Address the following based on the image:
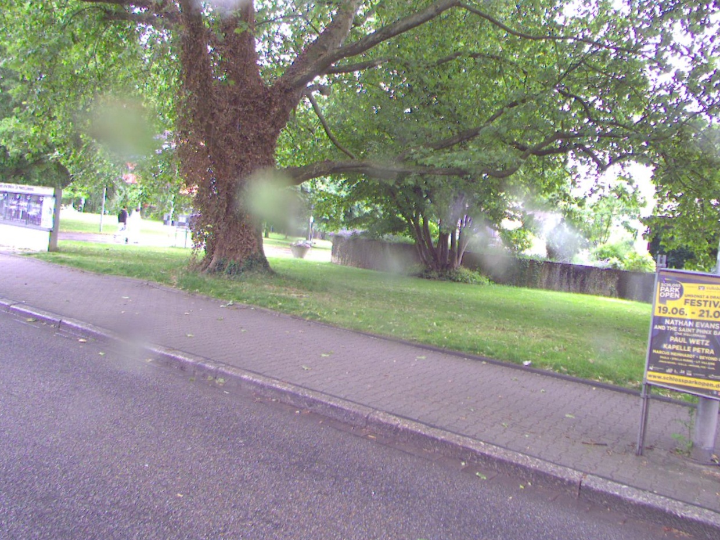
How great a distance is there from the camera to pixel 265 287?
12.6 m

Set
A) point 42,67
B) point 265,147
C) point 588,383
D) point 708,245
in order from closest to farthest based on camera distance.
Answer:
1. point 588,383
2. point 265,147
3. point 42,67
4. point 708,245

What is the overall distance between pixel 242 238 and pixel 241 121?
2.60 m

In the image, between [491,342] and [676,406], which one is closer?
[676,406]

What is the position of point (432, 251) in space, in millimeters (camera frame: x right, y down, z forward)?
(3432, -822, 26520)

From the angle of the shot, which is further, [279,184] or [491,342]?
[279,184]

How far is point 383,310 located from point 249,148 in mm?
5170

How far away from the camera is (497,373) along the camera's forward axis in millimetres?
7145

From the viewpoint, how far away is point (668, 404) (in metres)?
6.23

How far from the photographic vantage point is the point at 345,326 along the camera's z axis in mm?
9301

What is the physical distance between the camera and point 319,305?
1093cm

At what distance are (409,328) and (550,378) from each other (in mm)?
2672

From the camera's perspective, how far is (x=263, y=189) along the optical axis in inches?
547

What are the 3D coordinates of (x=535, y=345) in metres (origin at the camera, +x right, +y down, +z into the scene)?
(2.63, 1.09, 8.35)

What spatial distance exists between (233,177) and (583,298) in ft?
47.3

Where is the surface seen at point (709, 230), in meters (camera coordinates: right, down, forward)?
(9.71, -1.06, 15.06)

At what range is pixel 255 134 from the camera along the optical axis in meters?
13.7

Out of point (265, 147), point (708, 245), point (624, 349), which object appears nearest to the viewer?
point (624, 349)

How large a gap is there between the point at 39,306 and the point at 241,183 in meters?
5.12

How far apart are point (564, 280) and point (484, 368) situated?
19138 millimetres

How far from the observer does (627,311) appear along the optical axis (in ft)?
56.6

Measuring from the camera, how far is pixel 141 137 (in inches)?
843

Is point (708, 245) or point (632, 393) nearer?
point (632, 393)
